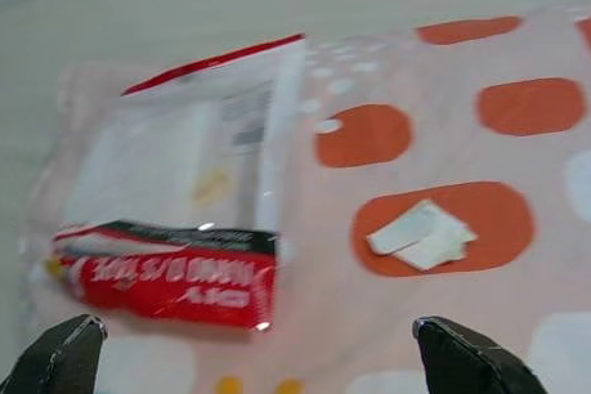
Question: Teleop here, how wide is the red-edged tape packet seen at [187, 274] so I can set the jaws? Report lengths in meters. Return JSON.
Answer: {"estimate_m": 0.043}

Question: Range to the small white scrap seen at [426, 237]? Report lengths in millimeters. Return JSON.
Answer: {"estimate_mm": 238}

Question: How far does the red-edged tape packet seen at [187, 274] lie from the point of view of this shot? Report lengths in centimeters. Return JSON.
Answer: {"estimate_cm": 23.7}

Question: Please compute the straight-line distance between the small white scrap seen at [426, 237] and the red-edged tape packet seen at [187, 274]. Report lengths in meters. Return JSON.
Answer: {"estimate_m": 0.111}

